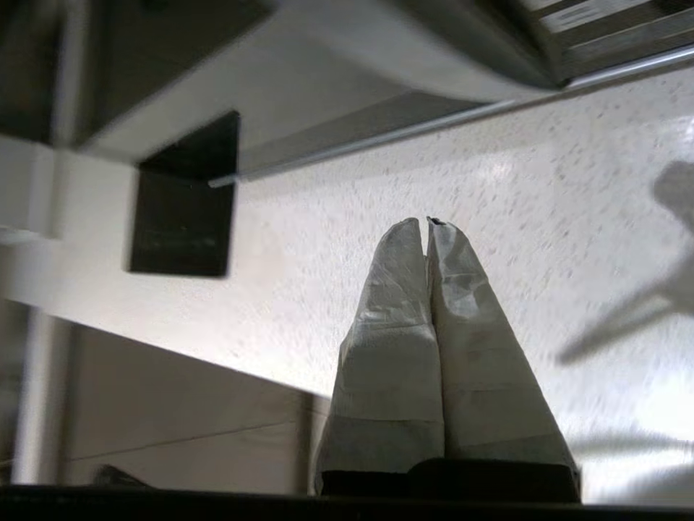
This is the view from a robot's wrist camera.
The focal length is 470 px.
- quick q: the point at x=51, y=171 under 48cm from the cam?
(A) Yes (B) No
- B
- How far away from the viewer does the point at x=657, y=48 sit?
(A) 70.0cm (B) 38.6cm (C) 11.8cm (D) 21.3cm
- D
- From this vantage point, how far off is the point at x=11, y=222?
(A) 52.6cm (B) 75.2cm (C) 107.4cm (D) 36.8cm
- C
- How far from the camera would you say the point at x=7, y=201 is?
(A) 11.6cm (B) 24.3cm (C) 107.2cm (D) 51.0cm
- C
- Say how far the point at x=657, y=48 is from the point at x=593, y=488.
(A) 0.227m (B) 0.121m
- A
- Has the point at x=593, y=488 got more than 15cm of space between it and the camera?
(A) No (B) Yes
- B
